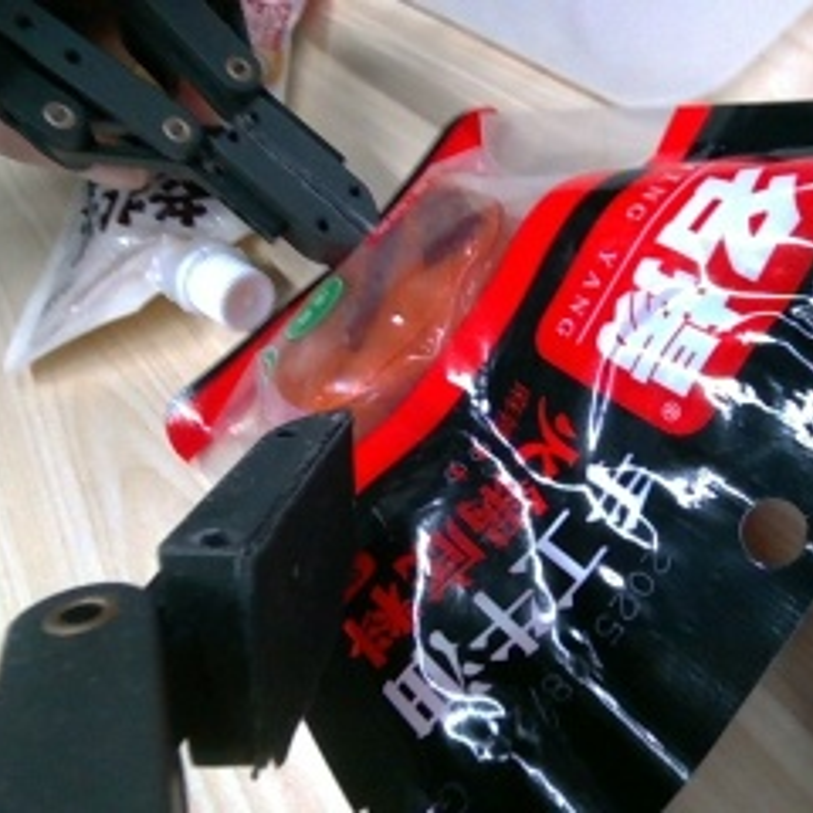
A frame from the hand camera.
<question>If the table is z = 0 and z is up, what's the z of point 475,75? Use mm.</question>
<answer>0 mm</answer>
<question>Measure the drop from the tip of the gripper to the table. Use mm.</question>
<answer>30 mm</answer>
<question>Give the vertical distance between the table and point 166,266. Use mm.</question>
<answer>17 mm</answer>
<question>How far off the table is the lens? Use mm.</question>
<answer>128 mm</answer>
